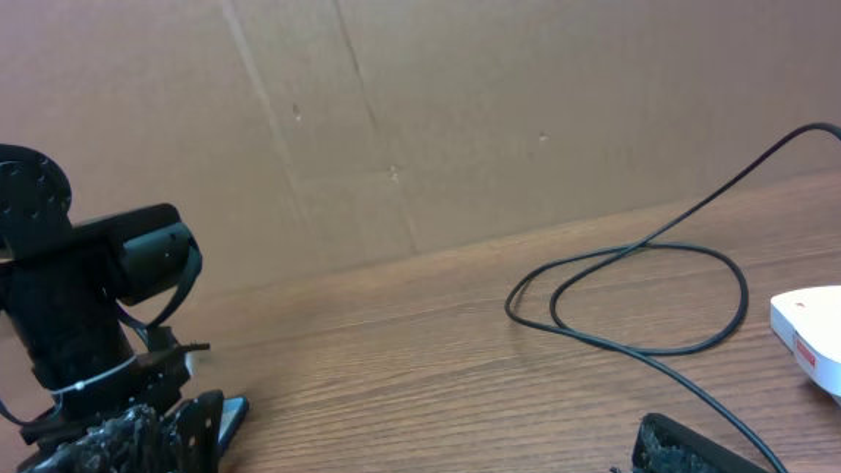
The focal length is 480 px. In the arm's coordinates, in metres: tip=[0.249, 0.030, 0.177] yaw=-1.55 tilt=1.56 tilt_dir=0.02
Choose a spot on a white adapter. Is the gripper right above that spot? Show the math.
White adapter: pixel (825, 317)
Spot straight below the gripper: below the image
Offset right in the image ≈ 0.218 m
Offset up in the image ≈ 0.175 m
Image right, in the arm's axes = (cos(yaw), sin(yaw)) = (cos(-1.55), sin(-1.55)) = (0.021, -1.000)
Image up, in the arm's axes = (-sin(yaw), cos(yaw)) = (1.000, 0.021)
Move = offset right × image right + offset up × image up = 0.218 × (0.021, -1.000) + 0.175 × (1.000, 0.021) = (0.180, -0.214) m
Goal = tip + move = (0.249, 0.030) + (0.180, -0.214) = (0.429, -0.184) m
Length of the move = √(0.180² + (-0.214)²) = 0.280 m
Lined up (within 0.02 m)? 0.280 ≥ 0.02, so no
